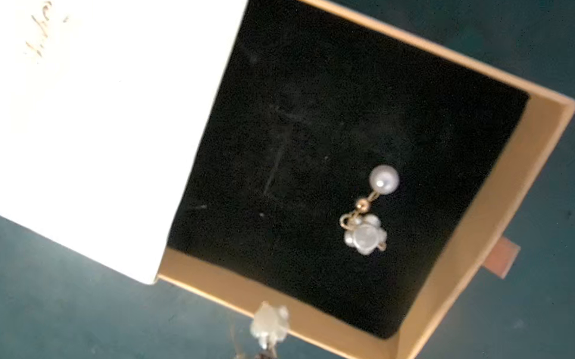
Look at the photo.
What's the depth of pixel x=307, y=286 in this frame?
About 14.1 cm from the camera.
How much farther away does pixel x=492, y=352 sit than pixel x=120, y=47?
It's 6.5 cm farther away.
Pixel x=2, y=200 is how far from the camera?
Somewhere near 11.9 cm.
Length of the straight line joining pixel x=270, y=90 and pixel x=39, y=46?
About 6.8 cm, straight-line.
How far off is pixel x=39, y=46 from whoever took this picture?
Pixel x=39, y=46 sits about 10.4 cm away.
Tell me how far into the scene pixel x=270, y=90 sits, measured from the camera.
Maybe 11.9 cm.
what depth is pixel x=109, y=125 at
Somewhere near 11.0 cm.
